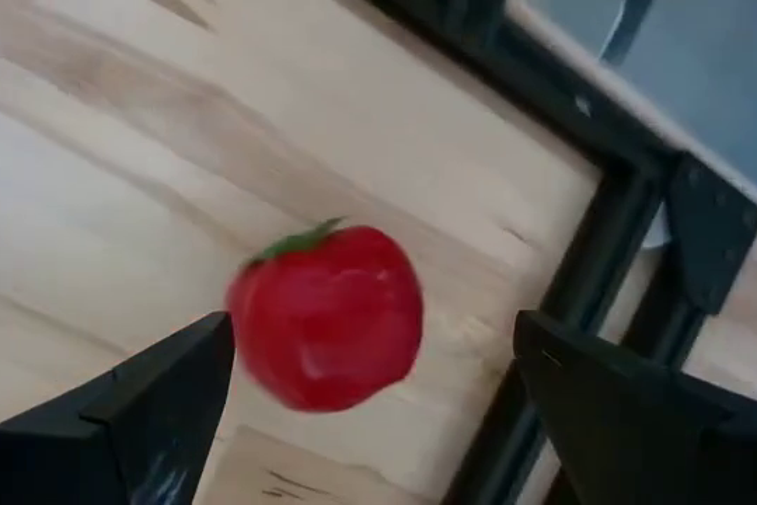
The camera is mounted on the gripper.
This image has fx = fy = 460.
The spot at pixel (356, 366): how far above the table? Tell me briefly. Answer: It's 58 mm up.
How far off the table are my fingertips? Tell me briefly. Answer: I'd estimate 89 mm.
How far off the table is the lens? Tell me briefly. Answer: The camera is at 190 mm.
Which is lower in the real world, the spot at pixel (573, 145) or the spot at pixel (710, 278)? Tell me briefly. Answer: It's the spot at pixel (573, 145).
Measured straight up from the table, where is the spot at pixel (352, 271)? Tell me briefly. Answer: It's 58 mm up.
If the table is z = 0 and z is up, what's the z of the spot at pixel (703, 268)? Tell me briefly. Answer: It's 22 mm up.
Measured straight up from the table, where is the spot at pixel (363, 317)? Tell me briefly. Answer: Its height is 60 mm.
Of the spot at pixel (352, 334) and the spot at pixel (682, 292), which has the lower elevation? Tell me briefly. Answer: The spot at pixel (682, 292) is lower.
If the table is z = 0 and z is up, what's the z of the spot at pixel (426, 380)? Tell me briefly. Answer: Its height is 0 mm.
